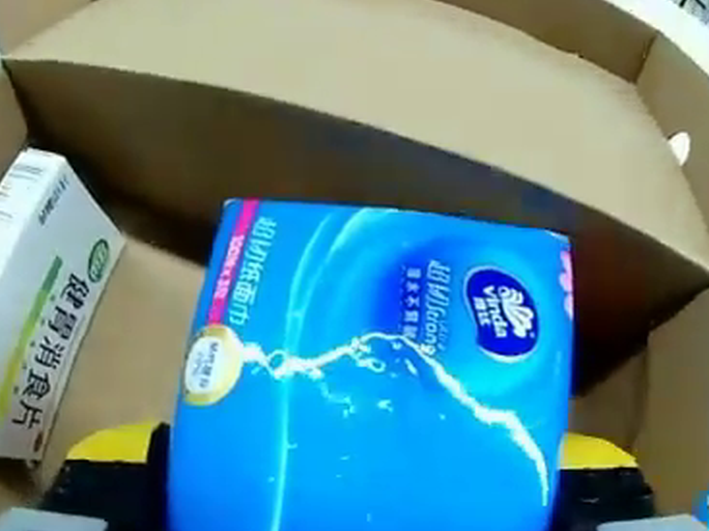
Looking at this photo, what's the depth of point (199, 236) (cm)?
17.7 centimetres.

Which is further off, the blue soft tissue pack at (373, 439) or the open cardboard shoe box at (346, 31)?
The open cardboard shoe box.

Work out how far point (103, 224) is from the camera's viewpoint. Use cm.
14.9 centimetres.

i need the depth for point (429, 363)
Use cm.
7.5 centimetres.

